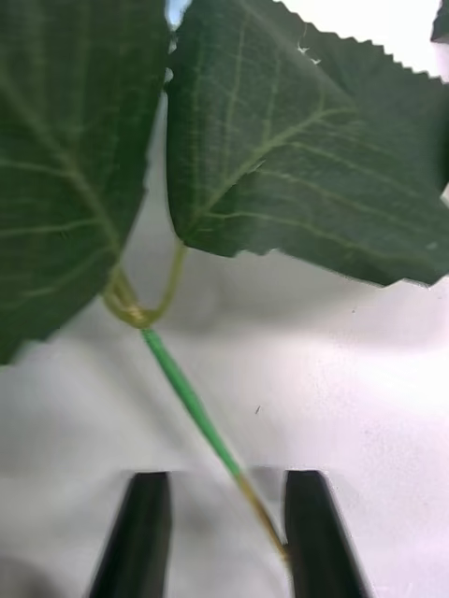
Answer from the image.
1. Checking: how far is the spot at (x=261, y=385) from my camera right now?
about 105 millimeters
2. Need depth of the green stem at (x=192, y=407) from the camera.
about 104 millimeters
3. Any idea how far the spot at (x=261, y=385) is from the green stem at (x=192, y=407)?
about 21 millimeters
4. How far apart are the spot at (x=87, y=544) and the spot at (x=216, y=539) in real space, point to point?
about 36 millimeters
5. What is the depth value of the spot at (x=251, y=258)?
about 105 millimeters
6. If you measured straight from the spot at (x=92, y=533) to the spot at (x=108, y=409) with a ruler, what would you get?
about 35 millimeters
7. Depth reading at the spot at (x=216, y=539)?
about 104 millimeters
